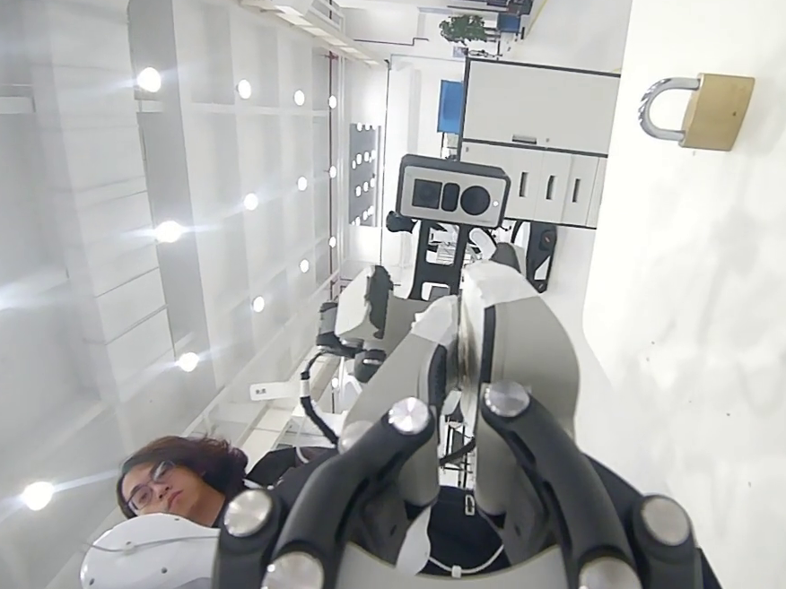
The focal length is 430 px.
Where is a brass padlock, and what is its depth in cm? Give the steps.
Pixel: (717, 108)
Endpoints: (692, 148), (698, 76)
Apparent size = √((698 - 692)² + (148 - 76)²) = 72 px
Physical size ≈ 4.2 cm
Distance = focal length × physical size / apparent size = 430 × 4.2 / 72 = 25.1 cm
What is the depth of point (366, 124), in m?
6.15
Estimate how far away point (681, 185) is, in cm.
32.3
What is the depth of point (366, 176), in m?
6.33
